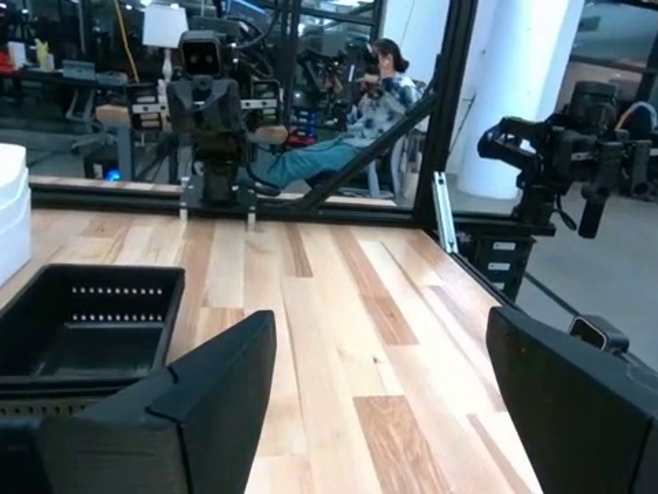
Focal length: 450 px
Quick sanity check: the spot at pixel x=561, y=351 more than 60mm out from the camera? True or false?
True
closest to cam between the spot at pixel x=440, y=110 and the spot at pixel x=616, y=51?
The spot at pixel x=440, y=110
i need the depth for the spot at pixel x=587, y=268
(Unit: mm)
2877mm
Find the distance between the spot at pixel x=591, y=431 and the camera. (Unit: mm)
66mm
